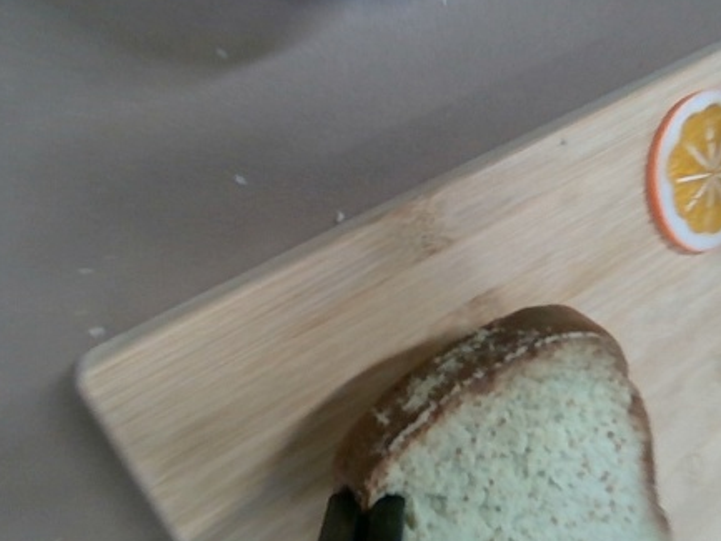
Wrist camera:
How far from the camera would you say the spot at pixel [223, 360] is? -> 6.8 inches
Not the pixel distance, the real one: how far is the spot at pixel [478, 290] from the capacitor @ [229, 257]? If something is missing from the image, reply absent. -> absent
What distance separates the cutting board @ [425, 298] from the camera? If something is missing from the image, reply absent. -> 7.6 inches
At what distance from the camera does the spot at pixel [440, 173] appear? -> 8.1 inches
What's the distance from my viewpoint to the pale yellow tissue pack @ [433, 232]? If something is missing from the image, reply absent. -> absent
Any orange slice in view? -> yep
